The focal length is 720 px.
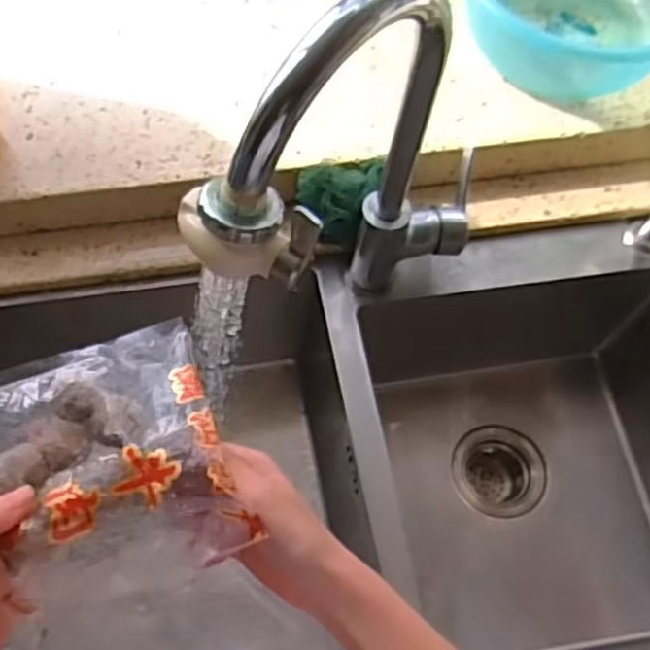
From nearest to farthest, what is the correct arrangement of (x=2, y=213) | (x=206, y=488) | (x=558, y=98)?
1. (x=206, y=488)
2. (x=2, y=213)
3. (x=558, y=98)

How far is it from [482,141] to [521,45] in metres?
0.110

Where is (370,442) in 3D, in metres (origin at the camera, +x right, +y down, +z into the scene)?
(0.040, 0.106, 0.640)

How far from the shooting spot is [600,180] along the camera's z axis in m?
0.782

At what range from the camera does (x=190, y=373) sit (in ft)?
1.308

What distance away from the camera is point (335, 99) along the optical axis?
0.728m

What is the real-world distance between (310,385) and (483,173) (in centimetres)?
30.5

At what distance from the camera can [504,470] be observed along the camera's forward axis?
904 millimetres

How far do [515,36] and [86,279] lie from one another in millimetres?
482

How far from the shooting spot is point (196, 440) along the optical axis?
0.372 m

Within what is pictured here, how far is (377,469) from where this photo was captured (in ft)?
2.069

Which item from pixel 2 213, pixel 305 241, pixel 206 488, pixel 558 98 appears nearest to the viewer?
pixel 206 488

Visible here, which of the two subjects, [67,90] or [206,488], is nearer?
[206,488]

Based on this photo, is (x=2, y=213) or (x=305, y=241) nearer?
(x=305, y=241)

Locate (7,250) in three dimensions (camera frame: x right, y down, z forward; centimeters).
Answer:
(-30.8, -7.2, 67.9)

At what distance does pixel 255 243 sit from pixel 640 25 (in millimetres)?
592

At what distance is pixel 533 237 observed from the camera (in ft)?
2.496

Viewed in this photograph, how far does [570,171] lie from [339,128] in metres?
0.251

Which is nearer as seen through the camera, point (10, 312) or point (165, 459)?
point (165, 459)

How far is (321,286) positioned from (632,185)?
1.126 feet

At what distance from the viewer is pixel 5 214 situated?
25.93 inches

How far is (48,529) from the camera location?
1.142 feet

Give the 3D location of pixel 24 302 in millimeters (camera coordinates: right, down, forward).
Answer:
(-293, -21, 681)
